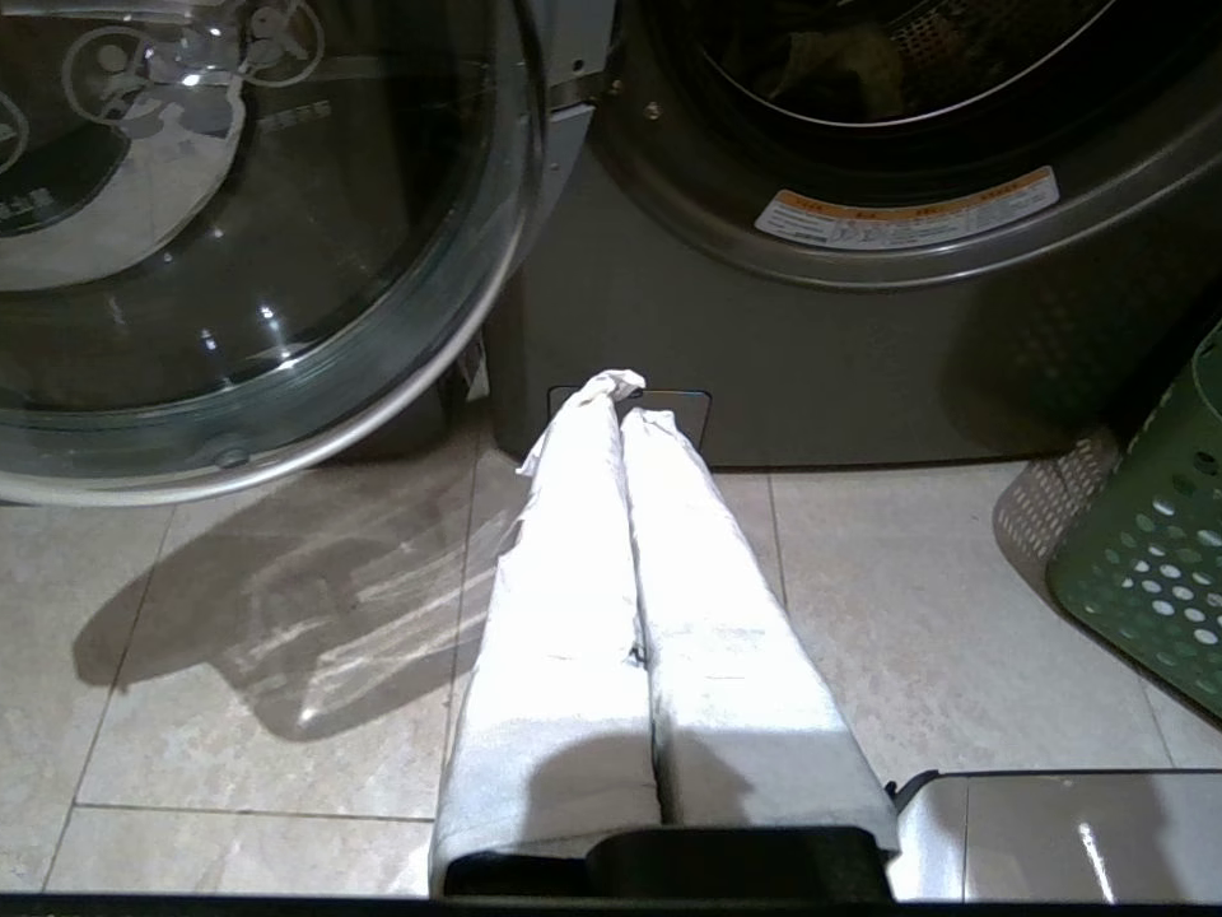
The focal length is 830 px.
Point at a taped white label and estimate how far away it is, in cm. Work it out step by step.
Pixel: (810, 220)
Edge pixels: (756, 227), (1058, 199)
Span in pixels = √((1058 − 756)² + (227 − 199)²) = 303 px
True span ≈ 24.2 cm
Depth = focal length × true span ÷ span in pixels = 830 × 24.2 ÷ 303 = 66.3 cm
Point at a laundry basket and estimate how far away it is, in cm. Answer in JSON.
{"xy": [1206, 558], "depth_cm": 65.5}
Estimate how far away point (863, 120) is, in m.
0.732
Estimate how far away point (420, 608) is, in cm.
84.3
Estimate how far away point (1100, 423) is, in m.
0.883
